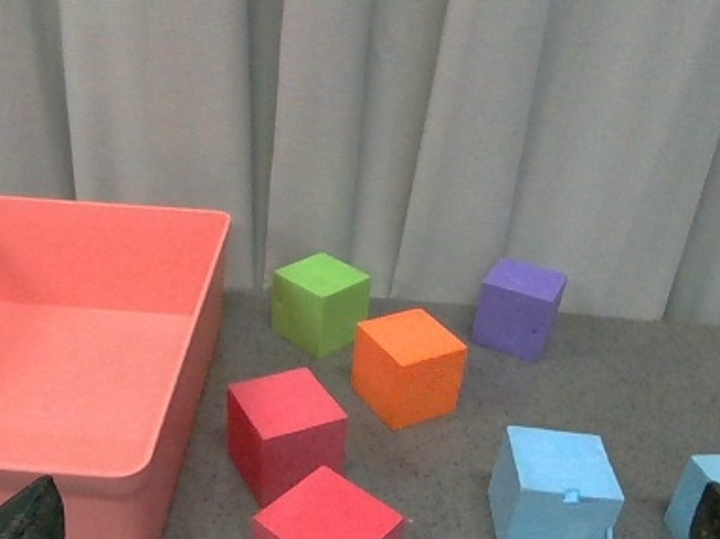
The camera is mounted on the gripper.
How far should the hand move laterally to line up with the blue block located at column 556, row 498?
Right by 13.7 cm.
How far forward is the blue block located at column 556, row 498, measured from the fingertips along where the gripper points?
25.8 cm.
